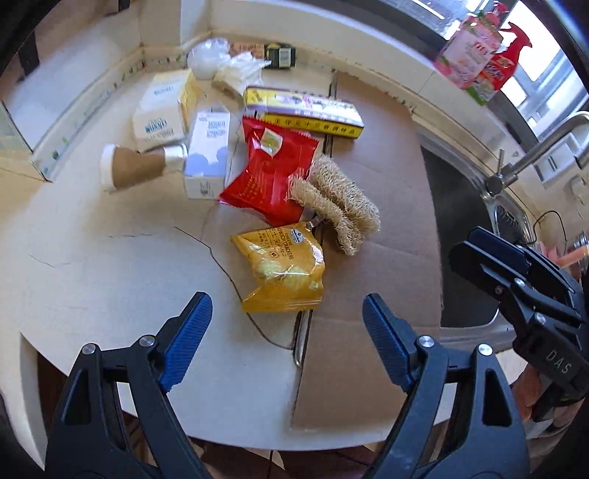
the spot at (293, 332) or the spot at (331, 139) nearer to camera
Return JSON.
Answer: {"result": "spot at (293, 332)"}
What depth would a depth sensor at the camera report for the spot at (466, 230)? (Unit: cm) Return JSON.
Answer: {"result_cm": 32.9}
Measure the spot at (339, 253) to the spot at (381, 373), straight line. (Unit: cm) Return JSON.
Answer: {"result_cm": 13.8}
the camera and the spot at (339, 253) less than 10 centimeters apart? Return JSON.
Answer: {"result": false}
